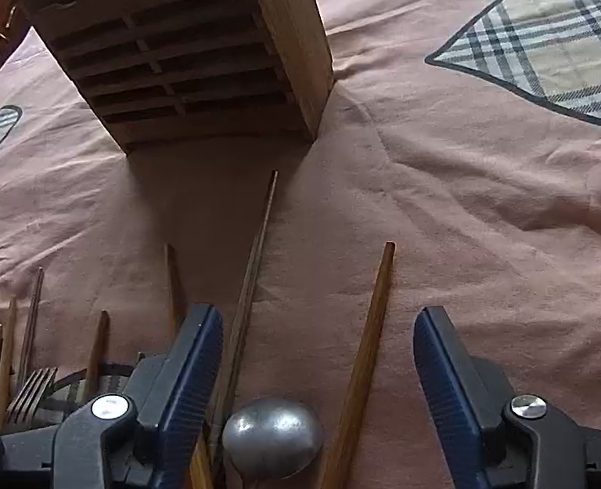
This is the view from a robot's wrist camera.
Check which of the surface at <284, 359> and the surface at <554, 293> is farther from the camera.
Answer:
the surface at <284, 359>
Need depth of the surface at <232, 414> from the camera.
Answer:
7 inches
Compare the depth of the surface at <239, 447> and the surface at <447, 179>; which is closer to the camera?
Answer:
the surface at <239, 447>
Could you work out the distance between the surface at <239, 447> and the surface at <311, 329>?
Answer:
2 inches
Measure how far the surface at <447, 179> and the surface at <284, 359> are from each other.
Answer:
4 inches
